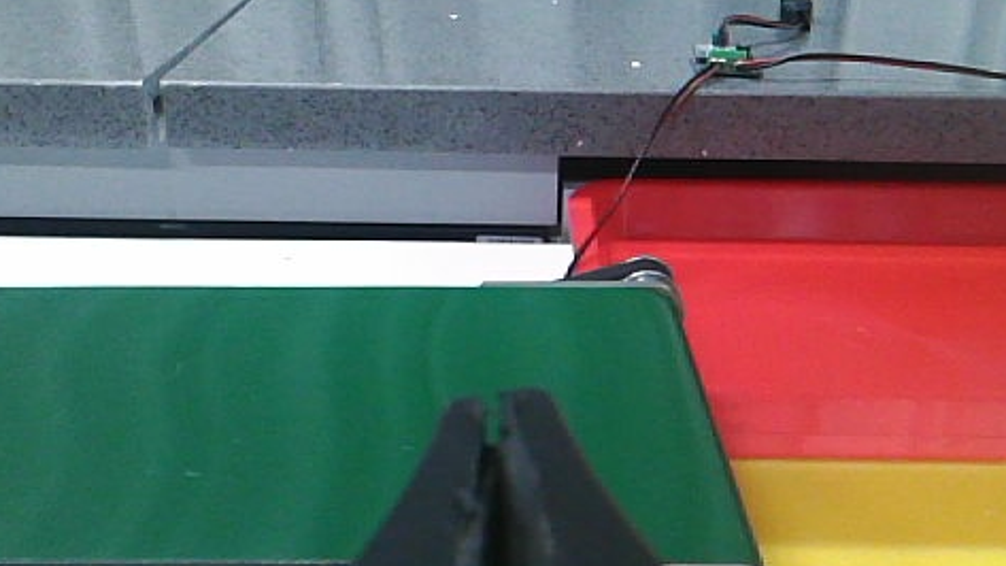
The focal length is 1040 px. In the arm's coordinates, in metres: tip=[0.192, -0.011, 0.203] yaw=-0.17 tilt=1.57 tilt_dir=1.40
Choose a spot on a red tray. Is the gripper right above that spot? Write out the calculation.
Red tray: pixel (870, 320)
Where the gripper would land: below the image
Offset right in the image ≈ 0.175 m
Offset up in the image ≈ 0.367 m
Image right, in the arm's axes = (cos(yaw), sin(yaw)) = (cos(-0.17), sin(-0.17)) = (0.986, -0.169)
Image up, in the arm's axes = (-sin(yaw), cos(yaw)) = (0.169, 0.986)
Move = offset right · image right + offset up · image up = 0.175 · (0.986, -0.169) + 0.367 · (0.169, 0.986) = (0.235, 0.332) m
New position = tip + move = (0.192, -0.011) + (0.235, 0.332) = (0.427, 0.321) m
Length of the move = √(0.235² + 0.332²) = 0.407 m
Lined up (within 0.02 m)? 0.407 ≥ 0.02, so no
